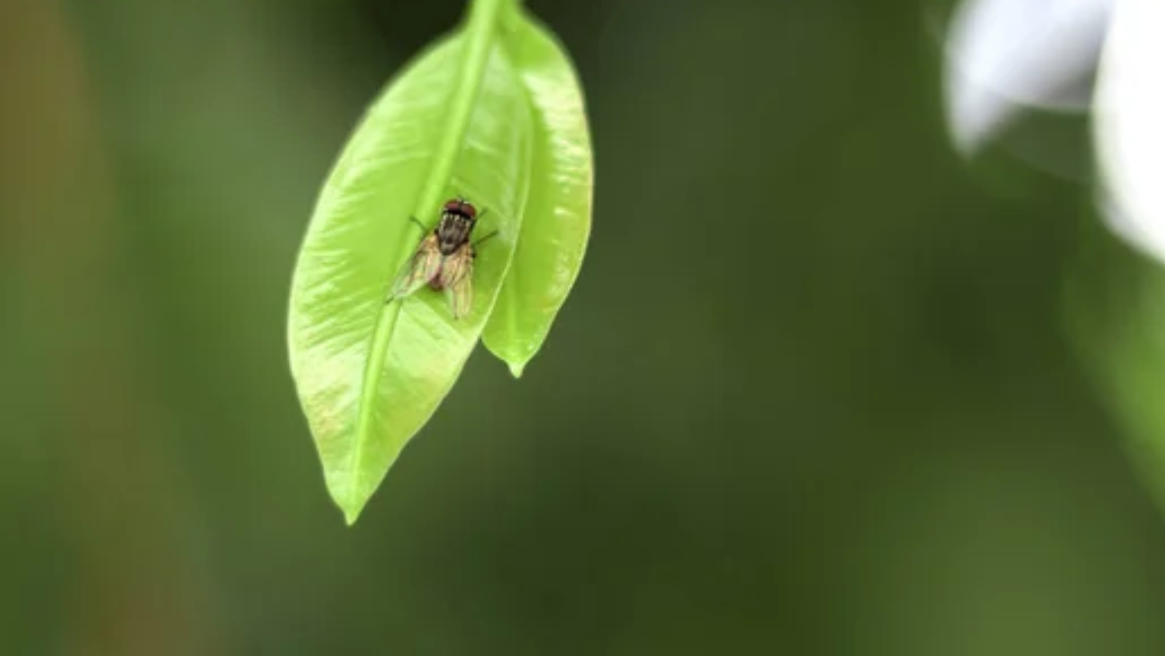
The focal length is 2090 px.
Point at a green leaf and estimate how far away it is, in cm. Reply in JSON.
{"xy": [367, 252], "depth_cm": 13.9}
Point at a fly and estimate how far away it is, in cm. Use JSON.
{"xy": [444, 259], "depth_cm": 13.8}
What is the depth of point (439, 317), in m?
0.134
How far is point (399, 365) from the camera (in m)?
0.132
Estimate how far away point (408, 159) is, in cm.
14.6
